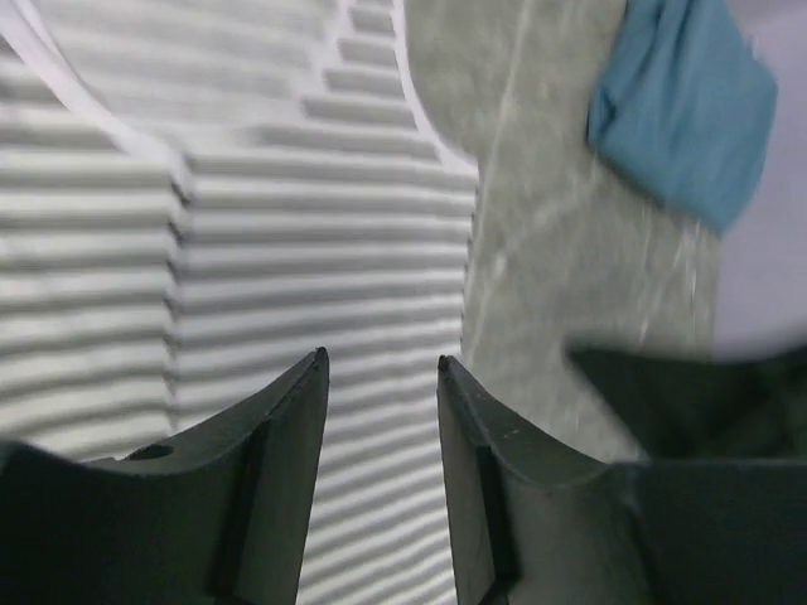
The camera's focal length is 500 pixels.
[INFO] the cloth located at <682, 110> along-axis offset from the gripper tips (centimetres): 31.8
[INFO] the cloth located at <682, 110> offset from gripper (L/R) (centimetres; positive means left): -24.3
